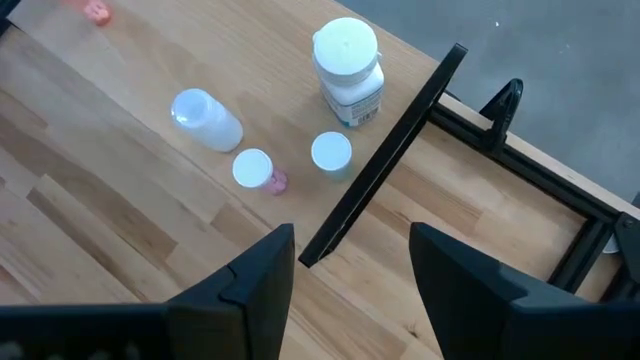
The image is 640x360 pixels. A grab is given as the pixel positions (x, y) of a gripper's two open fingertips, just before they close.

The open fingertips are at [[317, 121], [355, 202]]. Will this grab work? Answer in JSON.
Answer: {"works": true}

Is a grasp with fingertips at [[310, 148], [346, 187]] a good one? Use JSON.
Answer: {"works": true}

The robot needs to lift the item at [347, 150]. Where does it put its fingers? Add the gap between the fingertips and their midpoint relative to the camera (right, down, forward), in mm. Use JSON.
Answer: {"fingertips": [[305, 172], [365, 149]], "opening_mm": 47, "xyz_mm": [6, -15, 240]}

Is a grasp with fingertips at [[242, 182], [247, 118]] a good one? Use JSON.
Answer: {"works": false, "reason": "finger_hits_object"}

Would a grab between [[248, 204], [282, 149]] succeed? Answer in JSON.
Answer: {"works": true}

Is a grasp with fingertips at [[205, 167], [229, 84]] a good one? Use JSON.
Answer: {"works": true}

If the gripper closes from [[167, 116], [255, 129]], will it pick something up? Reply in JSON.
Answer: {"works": true}

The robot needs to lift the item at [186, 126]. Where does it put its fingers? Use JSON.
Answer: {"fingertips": [[191, 150], [232, 97]]}

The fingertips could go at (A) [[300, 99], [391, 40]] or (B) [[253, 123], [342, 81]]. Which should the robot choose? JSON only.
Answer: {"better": "A", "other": "finger_hits_object"}

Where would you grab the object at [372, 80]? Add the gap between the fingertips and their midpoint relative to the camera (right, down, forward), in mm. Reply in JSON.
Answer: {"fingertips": [[302, 79], [397, 69]], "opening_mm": 67, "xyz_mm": [16, -74, 226]}

